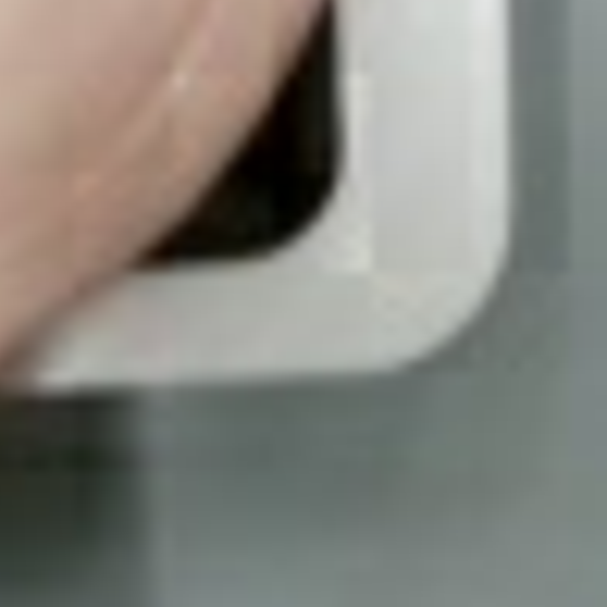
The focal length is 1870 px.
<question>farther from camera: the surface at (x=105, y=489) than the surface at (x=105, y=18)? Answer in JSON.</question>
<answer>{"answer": true}</answer>
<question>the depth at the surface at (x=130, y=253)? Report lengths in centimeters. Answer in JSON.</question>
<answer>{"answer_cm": 21.2}</answer>
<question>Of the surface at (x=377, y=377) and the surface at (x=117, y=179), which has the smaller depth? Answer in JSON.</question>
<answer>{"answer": "surface at (x=117, y=179)"}</answer>
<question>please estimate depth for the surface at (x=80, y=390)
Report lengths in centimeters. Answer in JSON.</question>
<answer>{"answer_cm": 26.7}</answer>
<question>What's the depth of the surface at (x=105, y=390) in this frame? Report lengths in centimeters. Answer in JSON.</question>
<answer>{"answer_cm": 26.7}</answer>
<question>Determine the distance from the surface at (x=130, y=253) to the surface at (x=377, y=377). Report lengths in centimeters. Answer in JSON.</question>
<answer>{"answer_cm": 6.1}</answer>
